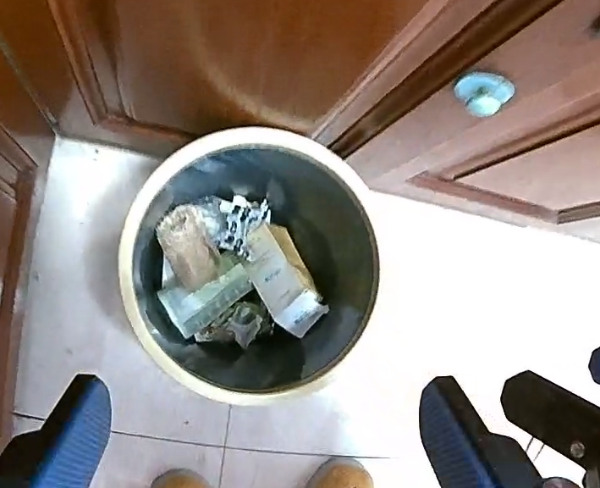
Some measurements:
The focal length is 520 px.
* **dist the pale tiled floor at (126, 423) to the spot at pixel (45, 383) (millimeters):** 116
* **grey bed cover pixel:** No grey bed cover in view
